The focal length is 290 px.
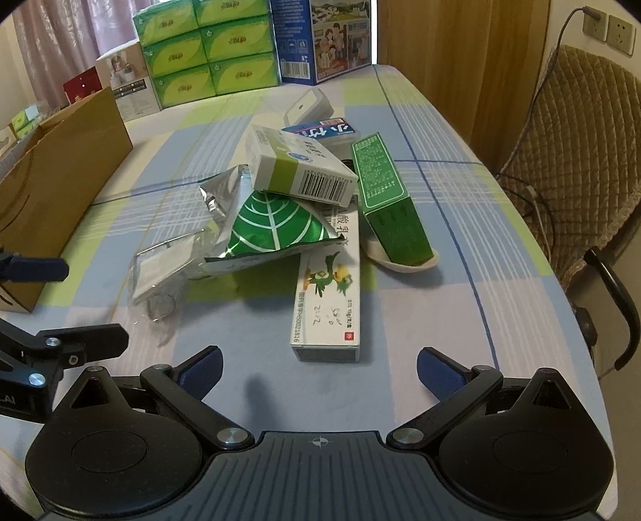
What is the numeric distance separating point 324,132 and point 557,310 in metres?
0.288

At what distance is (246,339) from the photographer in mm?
197

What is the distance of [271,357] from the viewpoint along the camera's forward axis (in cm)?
18.8

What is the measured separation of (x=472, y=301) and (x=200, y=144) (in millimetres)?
400

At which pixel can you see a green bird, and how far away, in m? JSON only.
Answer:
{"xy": [324, 276], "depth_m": 0.189}

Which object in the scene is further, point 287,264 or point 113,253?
point 113,253

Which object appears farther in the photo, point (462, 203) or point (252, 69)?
point (252, 69)

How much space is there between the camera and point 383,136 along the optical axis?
13.82 inches

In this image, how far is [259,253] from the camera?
0.179m

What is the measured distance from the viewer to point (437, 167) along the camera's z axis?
30.6 centimetres

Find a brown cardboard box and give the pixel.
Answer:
[60,192]

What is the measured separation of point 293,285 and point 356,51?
0.592 metres

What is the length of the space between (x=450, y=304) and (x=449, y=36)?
710 mm

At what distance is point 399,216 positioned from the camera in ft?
0.585

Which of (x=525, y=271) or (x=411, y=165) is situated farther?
(x=411, y=165)

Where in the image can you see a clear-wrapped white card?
[162,266]

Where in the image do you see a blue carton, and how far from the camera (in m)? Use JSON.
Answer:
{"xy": [320, 36], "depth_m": 0.423}

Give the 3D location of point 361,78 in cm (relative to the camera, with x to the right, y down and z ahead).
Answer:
(8.5, -40.1, 50.7)

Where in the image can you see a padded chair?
(573, 160)

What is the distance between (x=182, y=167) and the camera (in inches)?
13.66

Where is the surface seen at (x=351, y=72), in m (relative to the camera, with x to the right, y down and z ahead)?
(0.069, -0.445, 0.540)

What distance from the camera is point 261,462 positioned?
0.049m

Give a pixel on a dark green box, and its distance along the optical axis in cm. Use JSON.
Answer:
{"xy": [390, 198], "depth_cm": 17.4}
